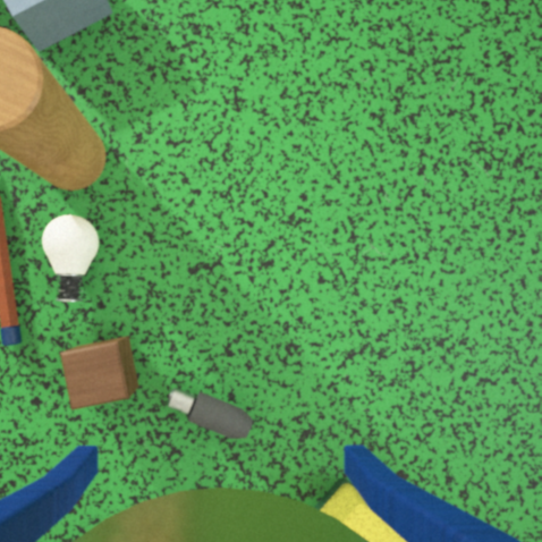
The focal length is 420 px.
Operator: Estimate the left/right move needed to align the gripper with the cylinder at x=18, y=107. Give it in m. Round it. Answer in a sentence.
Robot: The lateral offset of the cylinder at x=18, y=107 from the gripper fingertips is 0.07 m to the left.
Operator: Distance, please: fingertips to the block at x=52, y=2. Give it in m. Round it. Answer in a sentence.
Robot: The Euclidean distance from the gripper fingertips to the block at x=52, y=2 is 0.22 m.
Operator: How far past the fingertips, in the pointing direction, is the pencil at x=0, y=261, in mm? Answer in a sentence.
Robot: In the pointing direction, the distance still to close between the jaws and the pencil at x=0, y=261 is 56 mm.
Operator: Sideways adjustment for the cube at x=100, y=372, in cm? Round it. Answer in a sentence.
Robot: The lateral move that lines the hand up with the cube at x=100, y=372 is 6 cm to the left.
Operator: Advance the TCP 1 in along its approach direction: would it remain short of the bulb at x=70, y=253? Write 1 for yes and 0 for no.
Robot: 1
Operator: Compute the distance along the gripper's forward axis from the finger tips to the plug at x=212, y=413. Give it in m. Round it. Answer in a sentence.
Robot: The along-axis distance from the fingertips to the plug at x=212, y=413 works out to 0.05 m.
